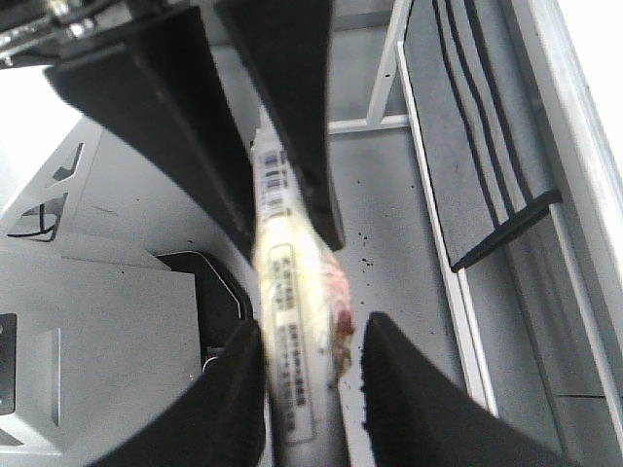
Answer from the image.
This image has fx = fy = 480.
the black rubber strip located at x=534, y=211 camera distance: 44.2 centimetres
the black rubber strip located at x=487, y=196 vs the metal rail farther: the metal rail
